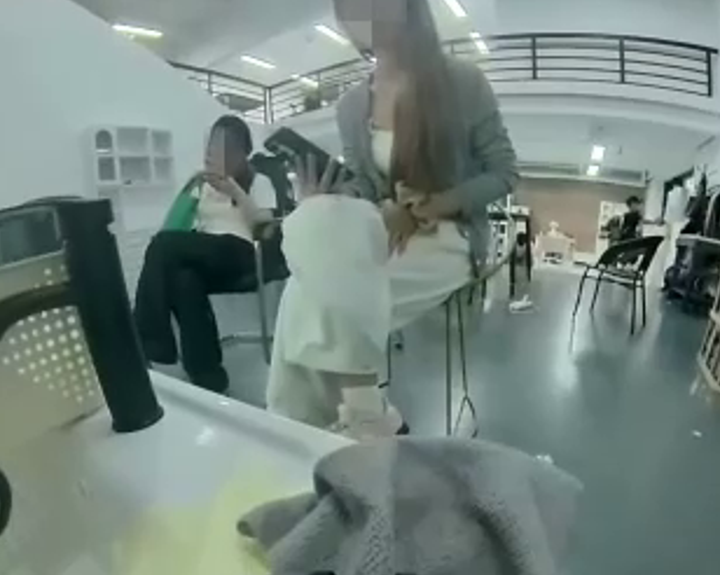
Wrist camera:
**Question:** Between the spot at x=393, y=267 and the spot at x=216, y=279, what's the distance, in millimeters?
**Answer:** 788 millimeters

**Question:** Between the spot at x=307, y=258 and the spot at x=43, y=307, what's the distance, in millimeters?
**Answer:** 499 millimeters

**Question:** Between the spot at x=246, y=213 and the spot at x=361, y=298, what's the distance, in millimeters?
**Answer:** 1012 millimeters

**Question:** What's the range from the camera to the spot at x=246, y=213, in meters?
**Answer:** 1.491 meters

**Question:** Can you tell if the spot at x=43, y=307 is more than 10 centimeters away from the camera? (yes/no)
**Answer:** yes

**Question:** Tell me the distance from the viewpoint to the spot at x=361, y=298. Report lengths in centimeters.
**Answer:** 65.8 centimeters

